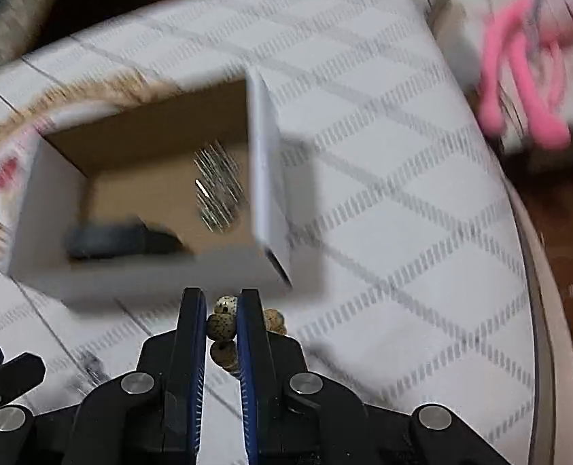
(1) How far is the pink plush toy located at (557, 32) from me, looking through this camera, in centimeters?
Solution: 54.2
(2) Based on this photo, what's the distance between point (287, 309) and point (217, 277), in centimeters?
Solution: 5.0
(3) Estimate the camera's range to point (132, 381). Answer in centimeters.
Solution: 7.6
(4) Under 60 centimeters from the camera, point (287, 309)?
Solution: Yes
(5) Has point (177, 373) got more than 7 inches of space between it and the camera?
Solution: No
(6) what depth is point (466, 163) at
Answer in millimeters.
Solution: 267
